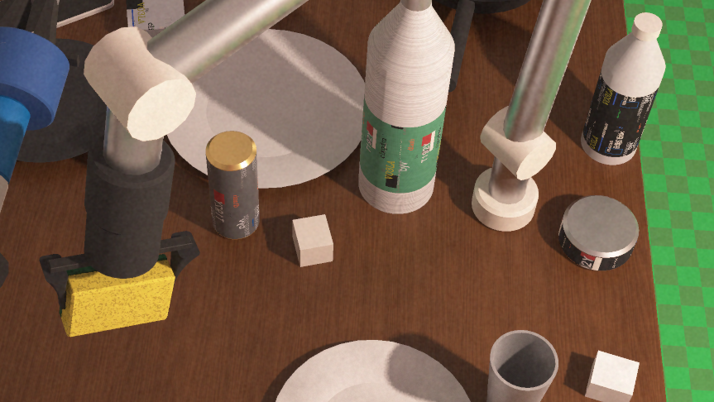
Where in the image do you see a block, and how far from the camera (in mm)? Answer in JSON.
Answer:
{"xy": [612, 380], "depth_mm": 1247}

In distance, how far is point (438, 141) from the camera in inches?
52.12

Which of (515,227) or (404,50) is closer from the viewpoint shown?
(404,50)

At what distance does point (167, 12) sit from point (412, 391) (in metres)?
0.590

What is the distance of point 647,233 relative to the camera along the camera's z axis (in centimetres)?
139.4

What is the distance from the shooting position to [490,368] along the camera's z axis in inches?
46.21

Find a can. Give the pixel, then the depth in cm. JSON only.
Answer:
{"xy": [598, 232], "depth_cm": 134.9}

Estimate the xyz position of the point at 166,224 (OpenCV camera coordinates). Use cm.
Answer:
(-21.4, 2.6, 137.5)

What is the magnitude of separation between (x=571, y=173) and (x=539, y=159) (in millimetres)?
152

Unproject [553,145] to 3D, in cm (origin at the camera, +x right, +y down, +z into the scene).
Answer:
(20.8, -5.8, 129.9)

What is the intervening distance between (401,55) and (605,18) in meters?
0.492

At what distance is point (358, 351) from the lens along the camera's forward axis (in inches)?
50.20

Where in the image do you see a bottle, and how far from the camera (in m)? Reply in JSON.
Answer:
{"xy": [625, 93], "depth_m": 1.351}

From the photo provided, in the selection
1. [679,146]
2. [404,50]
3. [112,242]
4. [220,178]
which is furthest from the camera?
[679,146]

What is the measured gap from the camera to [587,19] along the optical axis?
159.2 centimetres

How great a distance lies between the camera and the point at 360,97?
148.0 centimetres

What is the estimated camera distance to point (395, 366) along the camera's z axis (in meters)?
1.268

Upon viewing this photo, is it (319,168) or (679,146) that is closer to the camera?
(319,168)

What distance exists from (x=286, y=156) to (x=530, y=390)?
1.442 feet

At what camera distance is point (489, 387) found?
120.0 centimetres
